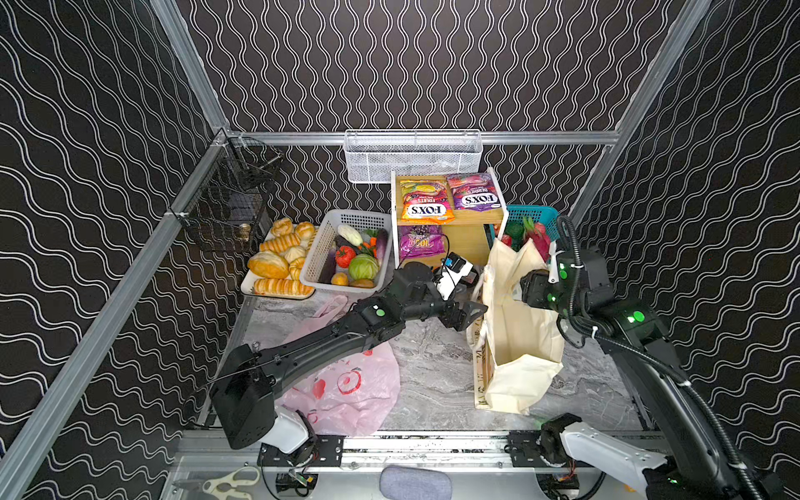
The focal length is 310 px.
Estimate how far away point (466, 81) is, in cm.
85.9
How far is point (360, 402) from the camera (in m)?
0.81
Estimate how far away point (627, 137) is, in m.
0.93
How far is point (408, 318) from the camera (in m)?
0.61
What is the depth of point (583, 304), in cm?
47.7
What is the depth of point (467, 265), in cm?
62.7
